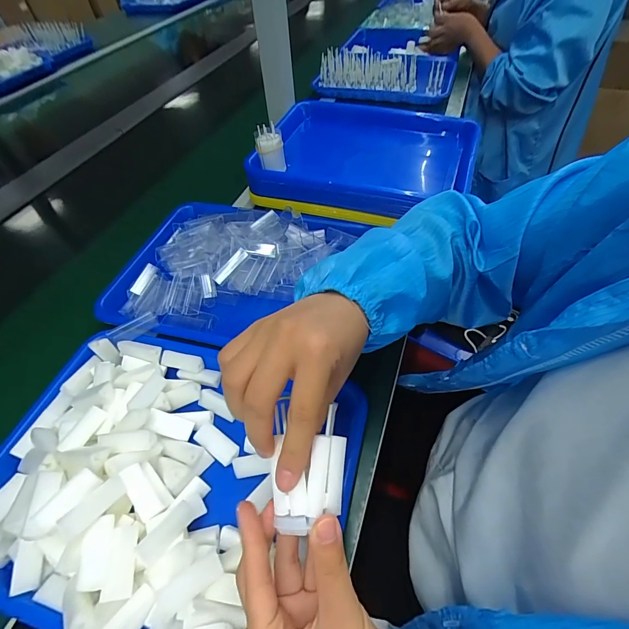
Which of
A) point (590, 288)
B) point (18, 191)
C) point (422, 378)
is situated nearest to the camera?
point (590, 288)

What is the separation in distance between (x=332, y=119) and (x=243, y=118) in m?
0.702

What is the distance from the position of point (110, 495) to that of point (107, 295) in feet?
0.833

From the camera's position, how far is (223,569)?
264mm

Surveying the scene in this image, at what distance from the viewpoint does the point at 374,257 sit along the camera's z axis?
0.286 metres

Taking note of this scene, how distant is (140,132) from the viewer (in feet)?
3.042

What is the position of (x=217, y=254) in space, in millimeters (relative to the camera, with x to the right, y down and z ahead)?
(-132, -81, 480)

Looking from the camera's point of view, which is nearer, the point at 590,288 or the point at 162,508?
the point at 590,288

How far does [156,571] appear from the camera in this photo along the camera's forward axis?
26.6 cm

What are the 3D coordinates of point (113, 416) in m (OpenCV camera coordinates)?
(-0.194, 0.098, 0.342)

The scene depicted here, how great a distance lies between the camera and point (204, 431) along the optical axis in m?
0.353

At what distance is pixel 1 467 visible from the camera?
0.328m

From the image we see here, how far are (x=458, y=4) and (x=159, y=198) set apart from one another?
39.42 inches

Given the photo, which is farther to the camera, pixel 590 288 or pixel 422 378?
pixel 422 378

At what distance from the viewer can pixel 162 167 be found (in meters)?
1.025

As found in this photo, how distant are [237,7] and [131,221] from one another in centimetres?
122.5

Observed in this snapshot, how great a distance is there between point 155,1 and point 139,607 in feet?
7.050

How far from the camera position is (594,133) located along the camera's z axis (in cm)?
137.2

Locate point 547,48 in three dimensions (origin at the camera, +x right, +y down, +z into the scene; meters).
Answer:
(0.510, -0.581, 0.773)

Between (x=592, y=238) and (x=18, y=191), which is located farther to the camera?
(x=18, y=191)

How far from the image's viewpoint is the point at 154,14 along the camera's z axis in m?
1.630

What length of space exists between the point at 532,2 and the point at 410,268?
2.880 feet

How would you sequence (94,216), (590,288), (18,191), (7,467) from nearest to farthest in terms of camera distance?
1. (590,288)
2. (7,467)
3. (18,191)
4. (94,216)
